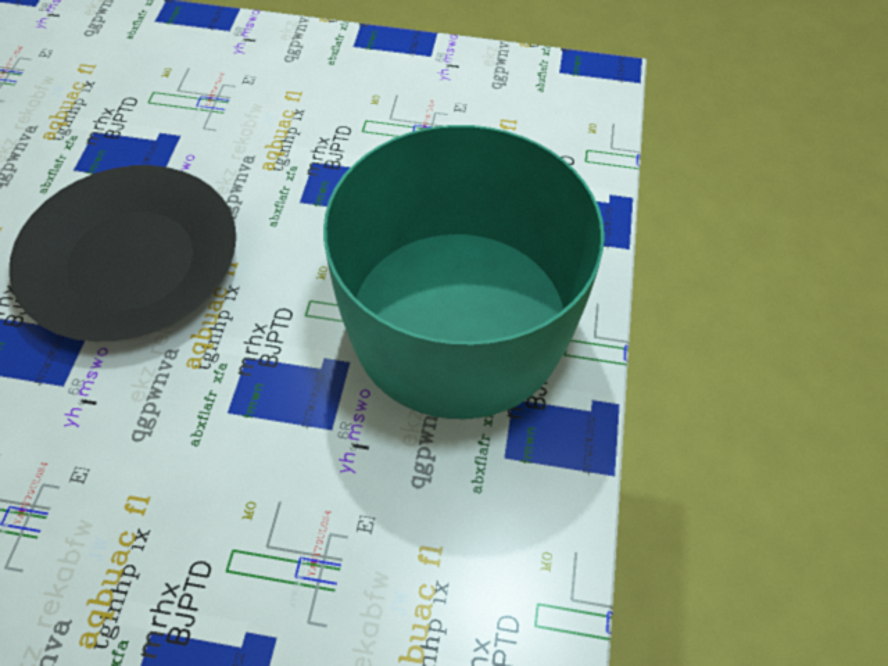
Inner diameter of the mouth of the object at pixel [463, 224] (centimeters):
17.5 centimetres
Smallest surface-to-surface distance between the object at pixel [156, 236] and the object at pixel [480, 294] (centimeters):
9.3 centimetres
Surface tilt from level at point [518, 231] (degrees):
83 deg
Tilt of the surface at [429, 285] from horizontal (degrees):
0 deg
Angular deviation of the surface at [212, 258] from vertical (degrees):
67 deg
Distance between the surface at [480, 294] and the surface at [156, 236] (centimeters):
26.4 centimetres
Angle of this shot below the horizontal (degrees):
58 deg
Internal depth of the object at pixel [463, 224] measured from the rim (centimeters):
10.9 centimetres
